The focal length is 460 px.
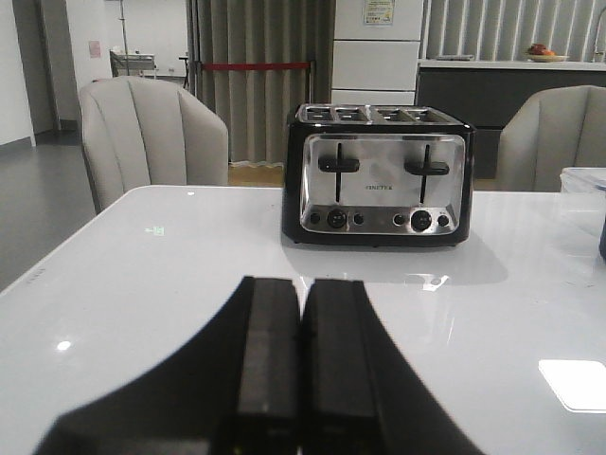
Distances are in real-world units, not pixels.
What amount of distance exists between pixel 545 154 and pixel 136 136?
4.699ft

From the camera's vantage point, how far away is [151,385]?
7.3 centimetres

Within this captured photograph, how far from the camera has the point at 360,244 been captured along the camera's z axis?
0.647 m

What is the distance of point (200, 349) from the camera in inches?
3.36

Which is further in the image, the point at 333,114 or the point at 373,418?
the point at 333,114

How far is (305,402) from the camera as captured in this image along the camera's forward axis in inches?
2.97

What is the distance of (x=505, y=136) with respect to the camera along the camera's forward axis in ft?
5.373

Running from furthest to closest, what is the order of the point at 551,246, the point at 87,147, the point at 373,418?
the point at 87,147 → the point at 551,246 → the point at 373,418

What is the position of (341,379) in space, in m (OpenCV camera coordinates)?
(0.006, 0.030, 0.080)

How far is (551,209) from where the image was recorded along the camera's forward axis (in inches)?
32.73

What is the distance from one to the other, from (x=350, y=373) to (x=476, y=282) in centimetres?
53.3

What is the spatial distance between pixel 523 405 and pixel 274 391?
1.212ft

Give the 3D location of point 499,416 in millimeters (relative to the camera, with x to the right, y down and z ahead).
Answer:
(152, 163, 363)

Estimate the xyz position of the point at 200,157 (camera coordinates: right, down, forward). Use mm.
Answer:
(-375, -175, 1682)

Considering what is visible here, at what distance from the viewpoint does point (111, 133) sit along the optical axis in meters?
1.536

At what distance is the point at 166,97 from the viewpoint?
162.4 centimetres

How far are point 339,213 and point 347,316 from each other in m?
0.541

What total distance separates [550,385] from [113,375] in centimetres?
37.2

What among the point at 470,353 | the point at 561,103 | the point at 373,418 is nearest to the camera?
the point at 373,418

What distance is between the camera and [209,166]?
169.2 cm

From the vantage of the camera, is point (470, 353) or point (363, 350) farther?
point (470, 353)

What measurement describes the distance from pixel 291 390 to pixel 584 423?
377 mm

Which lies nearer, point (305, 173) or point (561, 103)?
point (305, 173)
